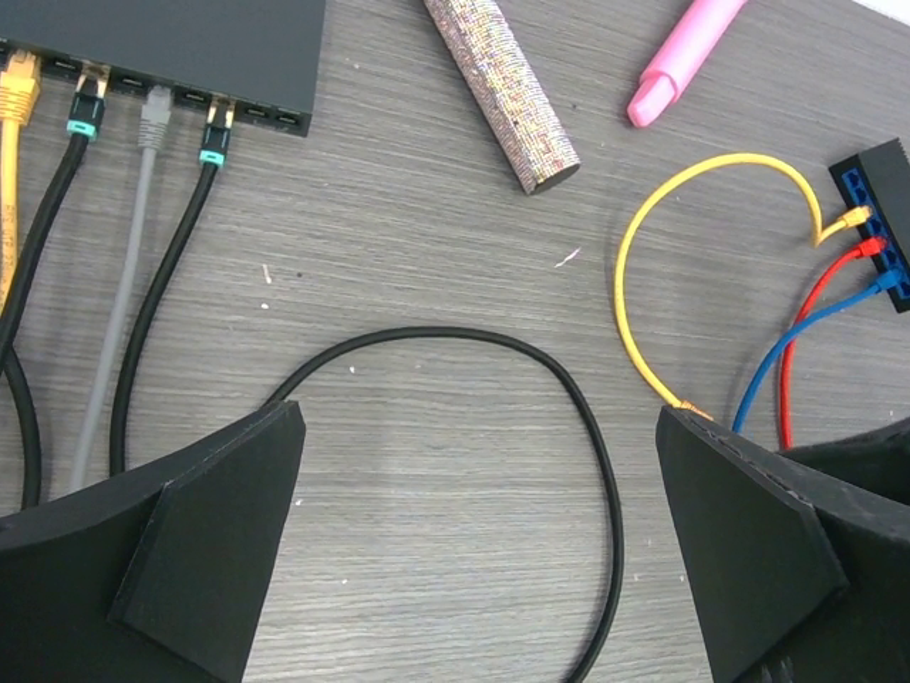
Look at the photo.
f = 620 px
Counting only the direction the gripper points, the yellow plug at 17,96 is ahead of the jaw tips by 18.7 centimeters.
The lateral move that lines the hand up with the yellow plug at 17,96 is 21.5 centimeters to the left.
